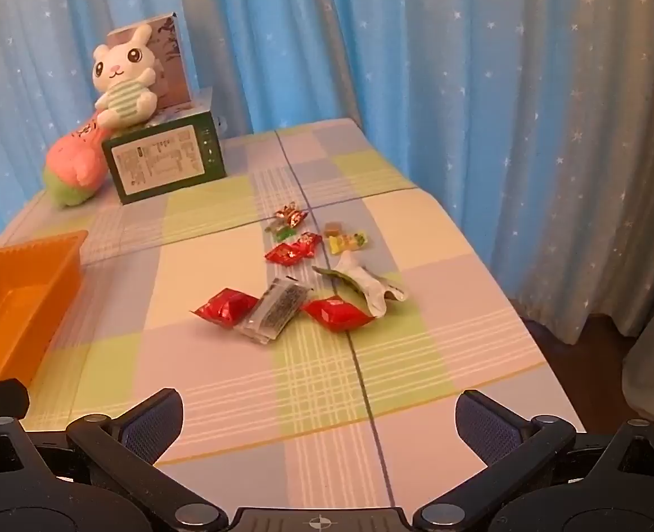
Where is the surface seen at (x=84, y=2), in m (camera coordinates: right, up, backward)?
(-0.621, 0.699, -0.802)

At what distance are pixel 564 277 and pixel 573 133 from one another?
46.4 cm

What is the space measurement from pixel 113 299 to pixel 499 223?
1.039m

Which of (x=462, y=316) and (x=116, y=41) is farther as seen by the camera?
(x=116, y=41)

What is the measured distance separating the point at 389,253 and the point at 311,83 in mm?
632

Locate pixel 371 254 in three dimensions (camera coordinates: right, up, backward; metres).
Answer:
(0.052, 0.013, -0.498)

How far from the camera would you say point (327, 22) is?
782 mm

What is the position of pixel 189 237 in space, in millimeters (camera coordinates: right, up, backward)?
(-195, 42, -580)

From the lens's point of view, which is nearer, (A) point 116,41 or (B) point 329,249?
(B) point 329,249

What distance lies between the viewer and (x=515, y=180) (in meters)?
1.062

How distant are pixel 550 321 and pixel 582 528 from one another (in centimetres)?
143.5

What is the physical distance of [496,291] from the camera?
41.9cm

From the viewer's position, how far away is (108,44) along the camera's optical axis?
0.644m

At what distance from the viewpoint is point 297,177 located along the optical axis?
27.07 inches

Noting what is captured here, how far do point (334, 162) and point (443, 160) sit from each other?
402 mm

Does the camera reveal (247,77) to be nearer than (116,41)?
No

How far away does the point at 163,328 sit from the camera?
43.6 cm

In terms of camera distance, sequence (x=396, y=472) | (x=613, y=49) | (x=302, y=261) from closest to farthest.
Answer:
1. (x=396, y=472)
2. (x=302, y=261)
3. (x=613, y=49)

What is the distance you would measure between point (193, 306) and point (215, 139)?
0.347m

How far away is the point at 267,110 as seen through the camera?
1002mm

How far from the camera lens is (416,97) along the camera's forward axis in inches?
37.28

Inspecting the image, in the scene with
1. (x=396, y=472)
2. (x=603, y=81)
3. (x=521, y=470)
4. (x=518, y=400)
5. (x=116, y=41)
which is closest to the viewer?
(x=521, y=470)

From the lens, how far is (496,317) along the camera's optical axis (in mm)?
391
